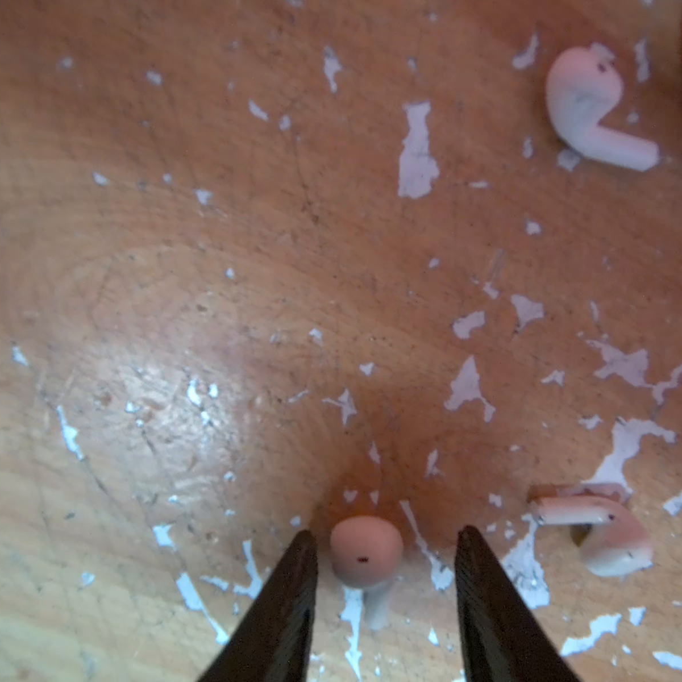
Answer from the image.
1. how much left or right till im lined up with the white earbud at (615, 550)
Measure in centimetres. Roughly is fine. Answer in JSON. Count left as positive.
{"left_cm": -6}
